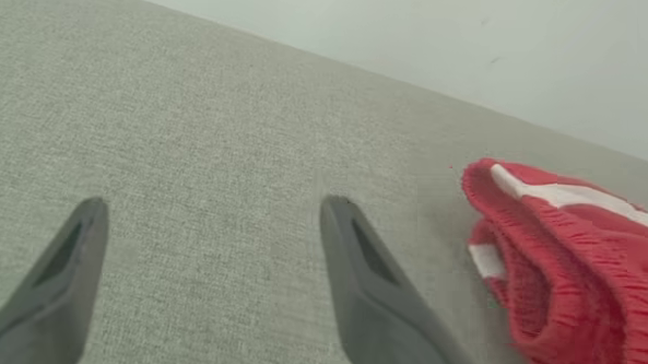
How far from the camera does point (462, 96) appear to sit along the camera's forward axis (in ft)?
2.212

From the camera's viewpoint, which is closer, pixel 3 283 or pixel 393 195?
pixel 3 283

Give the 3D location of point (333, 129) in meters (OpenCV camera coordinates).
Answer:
(0.005, -0.031, 0.324)

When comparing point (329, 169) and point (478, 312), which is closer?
point (478, 312)

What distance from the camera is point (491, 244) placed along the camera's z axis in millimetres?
265

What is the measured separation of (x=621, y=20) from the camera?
0.635m

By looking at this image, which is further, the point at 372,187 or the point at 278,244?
the point at 372,187

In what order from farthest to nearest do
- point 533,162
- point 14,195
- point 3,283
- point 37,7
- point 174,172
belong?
point 533,162 > point 37,7 > point 174,172 > point 14,195 > point 3,283

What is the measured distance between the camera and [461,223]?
291 mm

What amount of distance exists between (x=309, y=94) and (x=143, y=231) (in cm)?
18.2

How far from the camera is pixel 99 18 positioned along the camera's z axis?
352 millimetres

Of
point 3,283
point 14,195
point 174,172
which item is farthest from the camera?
point 174,172

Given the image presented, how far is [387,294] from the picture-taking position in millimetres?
84

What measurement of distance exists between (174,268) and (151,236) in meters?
0.018

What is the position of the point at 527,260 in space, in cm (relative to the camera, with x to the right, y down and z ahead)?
(8.2, 3.3, 23.8)

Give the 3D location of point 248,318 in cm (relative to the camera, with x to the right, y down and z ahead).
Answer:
(-2.8, 5.1, 19.5)

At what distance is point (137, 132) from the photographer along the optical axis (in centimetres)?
25.3

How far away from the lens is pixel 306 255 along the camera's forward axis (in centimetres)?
22.9

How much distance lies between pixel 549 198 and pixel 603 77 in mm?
484

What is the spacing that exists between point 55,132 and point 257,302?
0.415 ft

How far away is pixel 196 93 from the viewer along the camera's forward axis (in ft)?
0.993

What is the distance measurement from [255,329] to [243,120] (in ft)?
0.451

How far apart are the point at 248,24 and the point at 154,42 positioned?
10.77 inches
